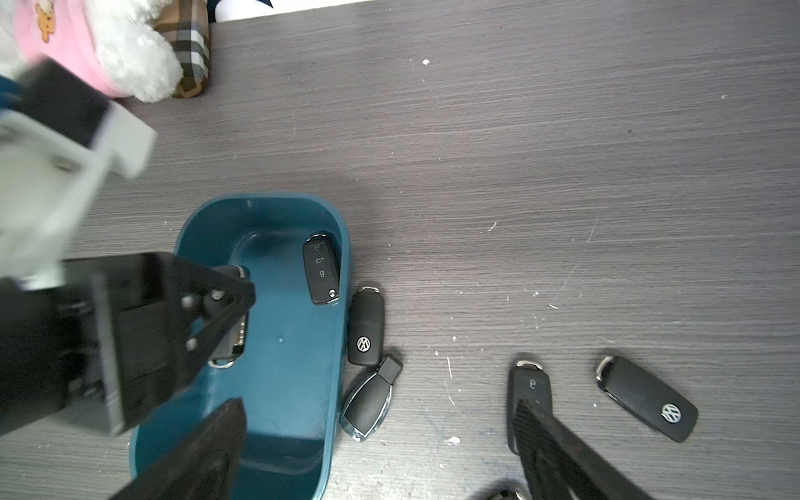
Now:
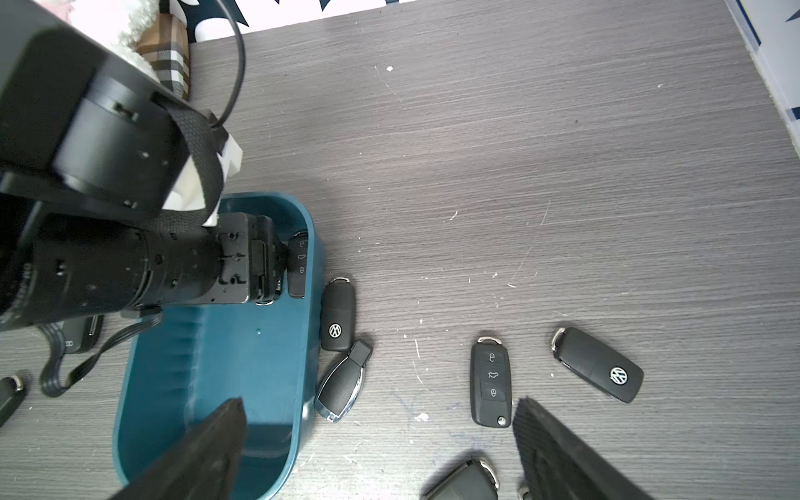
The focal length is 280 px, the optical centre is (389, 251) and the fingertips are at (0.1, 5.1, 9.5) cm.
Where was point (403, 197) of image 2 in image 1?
[438, 203]
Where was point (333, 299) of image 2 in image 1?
[362, 310]
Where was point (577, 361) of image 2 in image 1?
[625, 393]
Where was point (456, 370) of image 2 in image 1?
[490, 393]
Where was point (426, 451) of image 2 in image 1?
[457, 477]
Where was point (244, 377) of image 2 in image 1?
[266, 387]
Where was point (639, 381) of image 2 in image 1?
[693, 420]
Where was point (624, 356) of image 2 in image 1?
[675, 391]
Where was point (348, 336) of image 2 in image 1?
[378, 350]
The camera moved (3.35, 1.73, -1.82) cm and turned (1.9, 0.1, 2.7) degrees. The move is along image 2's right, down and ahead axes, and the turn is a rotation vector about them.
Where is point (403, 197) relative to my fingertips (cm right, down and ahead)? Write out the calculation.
Same point in image 1: (438, 203)
Lens distortion: small
Without the rotation = (438, 203) rotated by (-1.9, -0.1, -2.7) degrees = (435, 210)
Disparity in x = 435 - 403 = 32 px
Pixels from centre = 435 - 389 = 46 px
Depth = (focal length * move right - pixels from centre * move ahead) / disparity = (280 * 3.35 - 46 * (-1.82)) / 32 = (938 - (-83.72)) / 32 = 1021.72 / 32 = 31.9 cm
Right of the camera ~ 1.7 cm
Down from the camera ~ -5.7 cm
From the fingertips = (right, down, depth) - fingertips = (1.7, -5.7, 31.9) - (0.1, 5.1, 9.5) = (1.6, -10.8, 22.4) cm
Between the fingers? no
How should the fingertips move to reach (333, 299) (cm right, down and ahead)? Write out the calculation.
Same point in image 1: (362, 310)
Lens distortion: small
Without the rotation = (362, 310) rotated by (-1.9, -0.1, -2.7) degrees = (364, 321)
Disparity in x = 364 - 333 = 31 px
Pixels from centre = 364 - 389 = -25 px
Depth = (focal length * move right - pixels from centre * move ahead) / disparity = (280 * 3.35 - (-25) * (-1.82)) / 31 = (938 - 45.5) / 31 = 892.5 / 31 = 28.8 cm
Right of the camera ~ -5.7 cm
Down from the camera ~ 4.6 cm
From the fingertips = (right, down, depth) - fingertips = (-5.7, 4.6, 28.8) - (0.1, 5.1, 9.5) = (-5.8, -0.5, 19.3) cm
Between the fingers? no
